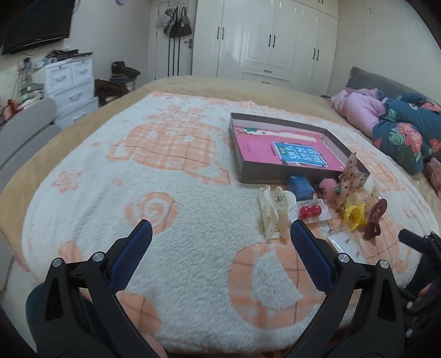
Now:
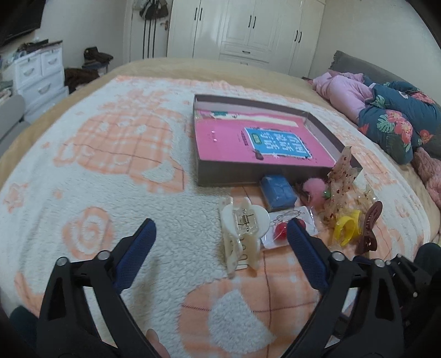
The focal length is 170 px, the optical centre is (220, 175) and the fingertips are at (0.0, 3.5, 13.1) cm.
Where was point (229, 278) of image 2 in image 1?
[267, 243]
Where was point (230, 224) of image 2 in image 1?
[269, 201]
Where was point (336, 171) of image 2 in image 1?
[345, 173]
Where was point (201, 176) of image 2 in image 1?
[243, 174]
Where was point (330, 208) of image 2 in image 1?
[340, 201]
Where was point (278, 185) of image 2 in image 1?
[300, 182]
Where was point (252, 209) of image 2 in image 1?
[284, 193]
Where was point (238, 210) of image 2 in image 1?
[274, 192]
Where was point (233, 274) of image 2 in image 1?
[270, 241]
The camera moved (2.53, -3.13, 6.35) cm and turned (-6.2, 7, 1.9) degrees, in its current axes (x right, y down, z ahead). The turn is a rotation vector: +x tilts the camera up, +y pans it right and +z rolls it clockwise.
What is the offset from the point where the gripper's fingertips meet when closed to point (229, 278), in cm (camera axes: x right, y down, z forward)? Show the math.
Match in image 1: (267, 243)
Lens distortion: too large to triangulate
Depth by eye: about 12.3 cm
Right of the camera: about 0.8 cm
Down from the camera: about 8.7 cm
From the fingertips = (right, down, depth) - fingertips = (0.8, 8.7, 12.3) - (0.0, 3.5, 13.1) = (0.8, 5.2, -0.8) cm
Is that point where the fingertips would close? no
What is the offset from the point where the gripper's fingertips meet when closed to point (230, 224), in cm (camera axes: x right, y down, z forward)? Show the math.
Match in image 1: (269, 201)
Lens distortion: small
With the camera's turn undone = (269, 201) rotated by (6.2, -7, -1.9) degrees = (247, 181)
Disparity in y = 181 - 224 = -43 px
Pixels from centre = 181 - 175 = 6 px
Depth = (focal length * move down - pixels from centre * move ahead) / disparity = (170 * (-3.13) - 6 * 6.35) / (-43) = (-532.1 - 38.1) / (-43) = -570.2 / (-43) = 13.3 cm
Right of the camera: about 0.8 cm
Down from the camera: about 4.0 cm
From the fingertips = (right, down, depth) - fingertips = (0.8, 4.0, 13.3) - (0.0, 3.5, 13.1) = (0.8, 0.5, 0.2) cm
Is that point where the fingertips would close? yes
